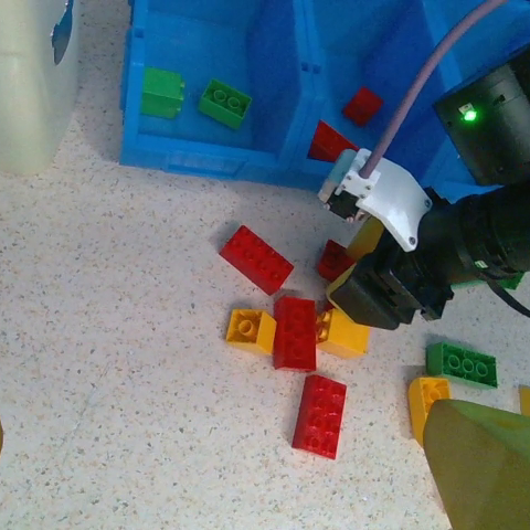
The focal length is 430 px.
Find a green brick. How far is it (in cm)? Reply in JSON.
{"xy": [451, 361], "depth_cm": 41.9}
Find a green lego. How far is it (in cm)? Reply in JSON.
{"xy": [222, 104], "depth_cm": 44.8}
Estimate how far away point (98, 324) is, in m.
0.361
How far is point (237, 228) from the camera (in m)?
0.426
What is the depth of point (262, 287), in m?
0.406
